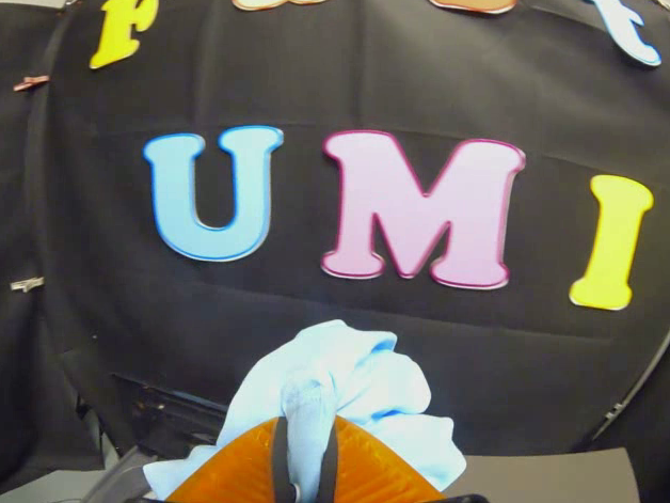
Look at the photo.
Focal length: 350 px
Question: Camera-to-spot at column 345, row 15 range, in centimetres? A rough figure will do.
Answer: Approximately 53 cm.

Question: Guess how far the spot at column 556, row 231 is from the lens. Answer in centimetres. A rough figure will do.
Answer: 55 cm, roughly.

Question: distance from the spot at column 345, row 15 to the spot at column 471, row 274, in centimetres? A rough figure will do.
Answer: Roughly 61 cm in a straight line.

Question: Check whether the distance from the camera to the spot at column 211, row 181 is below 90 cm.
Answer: yes

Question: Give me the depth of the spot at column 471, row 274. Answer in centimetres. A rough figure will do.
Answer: Roughly 60 cm from the viewpoint.

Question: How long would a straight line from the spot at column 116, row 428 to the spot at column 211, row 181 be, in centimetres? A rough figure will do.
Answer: It's about 100 cm.

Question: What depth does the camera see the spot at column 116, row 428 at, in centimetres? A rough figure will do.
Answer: That's 87 cm.

